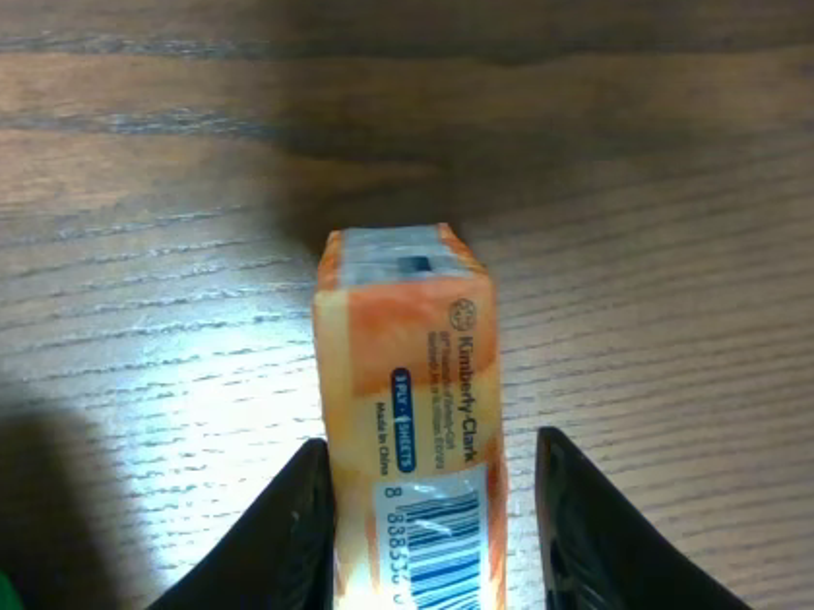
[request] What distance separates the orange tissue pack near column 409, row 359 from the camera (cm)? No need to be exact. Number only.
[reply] 8
